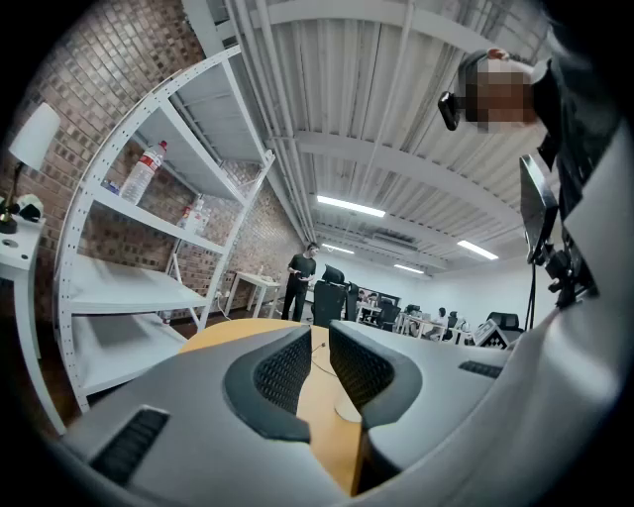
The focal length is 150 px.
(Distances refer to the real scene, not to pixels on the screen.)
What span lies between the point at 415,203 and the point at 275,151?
248.4cm

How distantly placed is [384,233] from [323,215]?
176.6 cm

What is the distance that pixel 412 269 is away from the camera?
160.31 inches

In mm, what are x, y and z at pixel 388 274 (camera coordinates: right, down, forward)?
(2145, 662, 4287)

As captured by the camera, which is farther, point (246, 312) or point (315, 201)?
point (315, 201)

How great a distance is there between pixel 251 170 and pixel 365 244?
355.1 cm

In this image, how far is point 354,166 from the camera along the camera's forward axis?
211.2cm

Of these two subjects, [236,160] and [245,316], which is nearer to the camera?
[236,160]

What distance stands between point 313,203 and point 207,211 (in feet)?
8.996

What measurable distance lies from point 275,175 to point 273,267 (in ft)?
6.827

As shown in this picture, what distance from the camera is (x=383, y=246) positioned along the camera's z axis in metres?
3.904

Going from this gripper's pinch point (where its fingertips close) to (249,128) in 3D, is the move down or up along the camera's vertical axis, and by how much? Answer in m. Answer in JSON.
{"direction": "up", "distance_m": 0.876}

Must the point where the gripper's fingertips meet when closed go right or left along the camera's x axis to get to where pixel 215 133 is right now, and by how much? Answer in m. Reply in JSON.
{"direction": "left", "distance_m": 0.813}

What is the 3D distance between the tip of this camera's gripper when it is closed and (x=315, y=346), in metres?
0.577

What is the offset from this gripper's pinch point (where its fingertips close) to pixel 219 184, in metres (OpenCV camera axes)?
(-0.660, -0.506, 0.721)

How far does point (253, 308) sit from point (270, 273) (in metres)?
0.944

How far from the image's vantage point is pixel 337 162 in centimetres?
216.3

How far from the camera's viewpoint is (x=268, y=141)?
168.7 cm

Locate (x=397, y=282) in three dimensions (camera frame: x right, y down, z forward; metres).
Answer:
(2.416, 0.904, 4.204)

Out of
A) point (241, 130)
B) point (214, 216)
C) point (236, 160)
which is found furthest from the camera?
point (214, 216)

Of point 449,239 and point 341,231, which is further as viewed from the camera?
point 341,231

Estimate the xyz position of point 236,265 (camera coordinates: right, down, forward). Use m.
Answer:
(-1.239, 0.193, 2.089)

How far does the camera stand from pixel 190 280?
131.8cm

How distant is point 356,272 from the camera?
439.1 centimetres

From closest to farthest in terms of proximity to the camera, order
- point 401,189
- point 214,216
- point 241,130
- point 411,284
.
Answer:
point 241,130 → point 214,216 → point 401,189 → point 411,284

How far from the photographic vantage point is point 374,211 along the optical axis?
2264mm

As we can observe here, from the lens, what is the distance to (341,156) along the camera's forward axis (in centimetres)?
174.5
